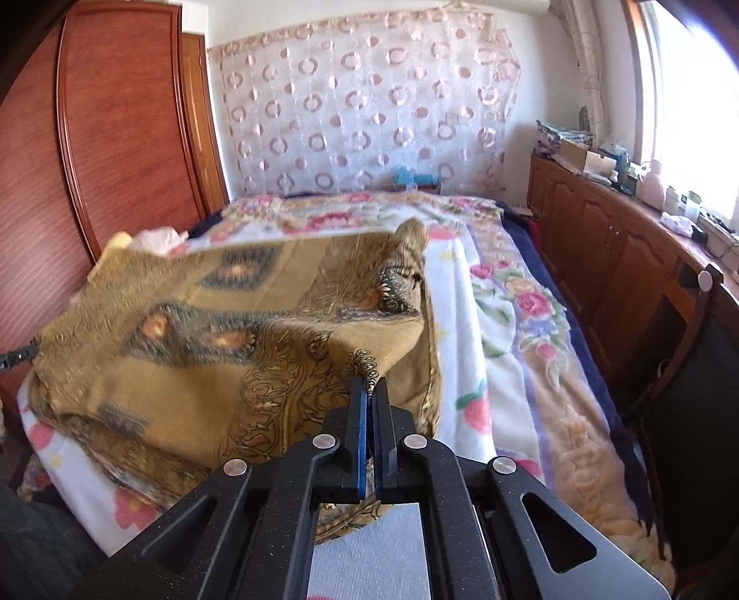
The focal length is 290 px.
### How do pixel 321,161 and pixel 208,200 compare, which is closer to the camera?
That would be pixel 208,200.

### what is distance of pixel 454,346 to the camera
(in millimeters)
Approximately 225 mm.

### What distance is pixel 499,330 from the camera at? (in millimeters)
It's roughly 609 mm from the lens.

